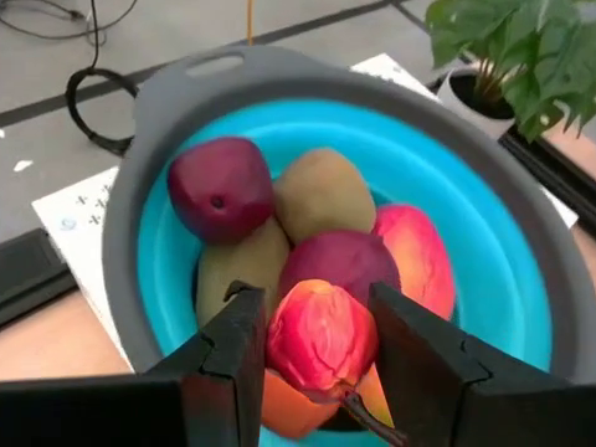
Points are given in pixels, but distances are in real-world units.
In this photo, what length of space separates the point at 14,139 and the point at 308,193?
156.6cm

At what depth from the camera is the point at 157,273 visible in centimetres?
16.0

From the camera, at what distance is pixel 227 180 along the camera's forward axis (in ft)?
0.520

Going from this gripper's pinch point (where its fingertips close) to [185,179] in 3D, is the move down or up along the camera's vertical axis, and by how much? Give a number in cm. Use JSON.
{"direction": "up", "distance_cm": 3.8}

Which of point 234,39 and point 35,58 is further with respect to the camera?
point 234,39

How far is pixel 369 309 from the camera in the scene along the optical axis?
0.103 metres

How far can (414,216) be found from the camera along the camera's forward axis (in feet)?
0.692

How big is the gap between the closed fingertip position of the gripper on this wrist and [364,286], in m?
0.040

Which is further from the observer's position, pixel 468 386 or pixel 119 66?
pixel 119 66

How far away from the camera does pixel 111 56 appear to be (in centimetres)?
168.3

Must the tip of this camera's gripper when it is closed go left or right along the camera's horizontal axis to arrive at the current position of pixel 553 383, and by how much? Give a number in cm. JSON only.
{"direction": "right", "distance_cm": 3.1}

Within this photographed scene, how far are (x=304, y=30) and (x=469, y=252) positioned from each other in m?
2.134

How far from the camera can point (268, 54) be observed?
0.211 m

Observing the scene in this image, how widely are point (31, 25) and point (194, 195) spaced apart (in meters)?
2.061

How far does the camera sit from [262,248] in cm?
18.1

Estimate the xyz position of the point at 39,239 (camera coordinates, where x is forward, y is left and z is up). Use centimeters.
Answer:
(34.5, 23.0, -1.4)

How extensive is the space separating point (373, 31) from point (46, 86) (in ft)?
5.396

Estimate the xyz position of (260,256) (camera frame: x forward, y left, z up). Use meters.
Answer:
(0.180, 0.017, -0.015)

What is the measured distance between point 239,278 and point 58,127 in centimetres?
156.3

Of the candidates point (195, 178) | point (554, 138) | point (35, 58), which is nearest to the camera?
point (195, 178)

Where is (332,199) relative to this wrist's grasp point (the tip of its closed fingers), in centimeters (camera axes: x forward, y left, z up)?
(7.2, -0.9, 3.1)

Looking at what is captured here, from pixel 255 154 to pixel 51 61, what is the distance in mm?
1844

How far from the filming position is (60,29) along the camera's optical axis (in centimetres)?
170.9

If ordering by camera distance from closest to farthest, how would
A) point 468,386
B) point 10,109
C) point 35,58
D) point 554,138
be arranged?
1. point 468,386
2. point 554,138
3. point 10,109
4. point 35,58

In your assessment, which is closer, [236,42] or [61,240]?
[61,240]

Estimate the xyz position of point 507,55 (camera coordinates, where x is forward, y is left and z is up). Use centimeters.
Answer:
(35.7, -18.2, 14.7)

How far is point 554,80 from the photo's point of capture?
0.357m
